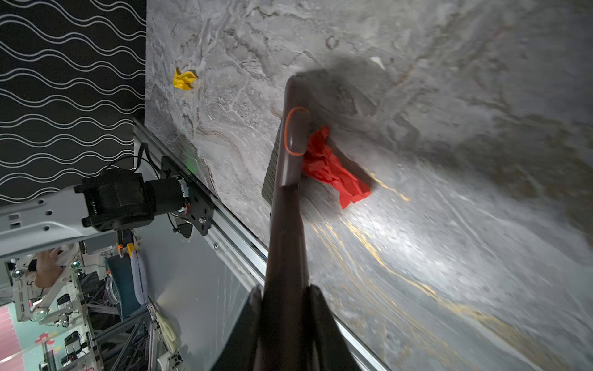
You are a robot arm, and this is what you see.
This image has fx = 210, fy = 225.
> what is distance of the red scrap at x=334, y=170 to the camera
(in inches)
Close to 8.3 in.
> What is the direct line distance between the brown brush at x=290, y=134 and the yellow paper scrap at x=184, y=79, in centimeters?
Best guess: 28.9 cm.
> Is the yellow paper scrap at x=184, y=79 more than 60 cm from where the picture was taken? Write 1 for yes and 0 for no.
0
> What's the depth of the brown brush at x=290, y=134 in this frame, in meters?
0.169 m or so.
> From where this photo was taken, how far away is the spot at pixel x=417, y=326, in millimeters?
186 mm.
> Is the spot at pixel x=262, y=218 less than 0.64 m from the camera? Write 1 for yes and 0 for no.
1
